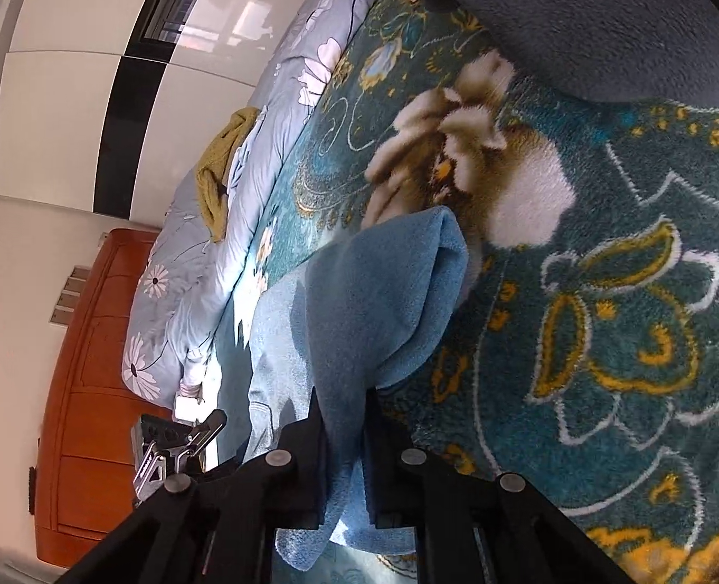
(1) Is the mustard cloth less than 0.25 m out from the lens? If something is missing from the image, reply "skip".
Solution: No
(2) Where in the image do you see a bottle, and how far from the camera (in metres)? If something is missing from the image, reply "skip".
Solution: skip
